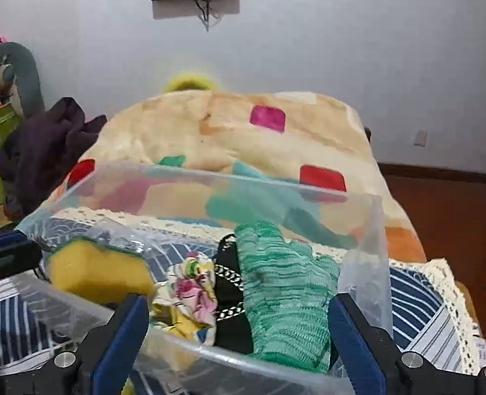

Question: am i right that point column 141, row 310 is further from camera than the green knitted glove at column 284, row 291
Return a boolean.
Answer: False

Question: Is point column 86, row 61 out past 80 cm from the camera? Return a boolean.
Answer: True

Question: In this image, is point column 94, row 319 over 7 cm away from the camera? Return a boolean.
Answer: True

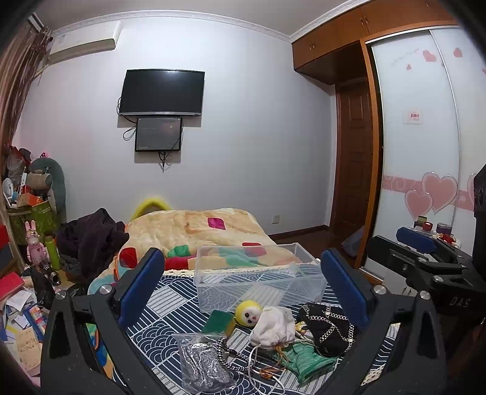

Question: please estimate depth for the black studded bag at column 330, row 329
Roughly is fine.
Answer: 21 cm

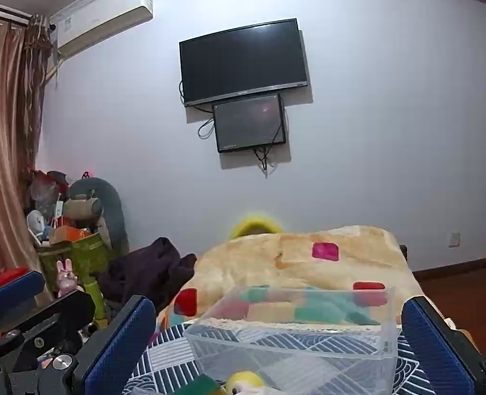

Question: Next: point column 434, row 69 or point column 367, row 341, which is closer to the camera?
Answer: Point column 367, row 341

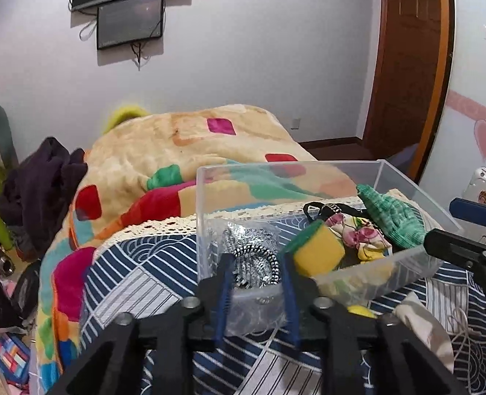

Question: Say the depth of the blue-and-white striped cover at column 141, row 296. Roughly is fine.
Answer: 18 cm

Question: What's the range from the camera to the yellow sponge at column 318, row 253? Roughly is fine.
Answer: 13 cm

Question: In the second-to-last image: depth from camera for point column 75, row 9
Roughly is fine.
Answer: 170 cm

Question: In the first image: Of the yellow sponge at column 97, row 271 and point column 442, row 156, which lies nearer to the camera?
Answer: The yellow sponge at column 97, row 271

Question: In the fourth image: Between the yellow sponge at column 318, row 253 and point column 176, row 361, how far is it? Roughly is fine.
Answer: 11 cm

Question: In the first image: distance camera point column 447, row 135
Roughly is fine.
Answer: 152 cm

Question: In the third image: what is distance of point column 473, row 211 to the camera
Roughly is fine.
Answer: 148 cm

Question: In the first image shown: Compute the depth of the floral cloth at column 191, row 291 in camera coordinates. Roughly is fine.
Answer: 16 cm

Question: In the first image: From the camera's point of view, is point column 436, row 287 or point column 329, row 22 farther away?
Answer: Point column 329, row 22

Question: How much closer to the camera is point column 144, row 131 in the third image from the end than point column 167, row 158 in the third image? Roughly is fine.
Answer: 49 cm

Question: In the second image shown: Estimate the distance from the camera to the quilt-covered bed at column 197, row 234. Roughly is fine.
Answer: 80 cm

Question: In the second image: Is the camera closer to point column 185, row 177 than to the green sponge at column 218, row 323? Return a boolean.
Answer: False

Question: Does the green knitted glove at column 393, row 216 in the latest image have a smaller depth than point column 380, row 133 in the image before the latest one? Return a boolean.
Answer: True

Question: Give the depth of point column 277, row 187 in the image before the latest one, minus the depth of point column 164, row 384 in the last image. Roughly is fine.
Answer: 167 cm

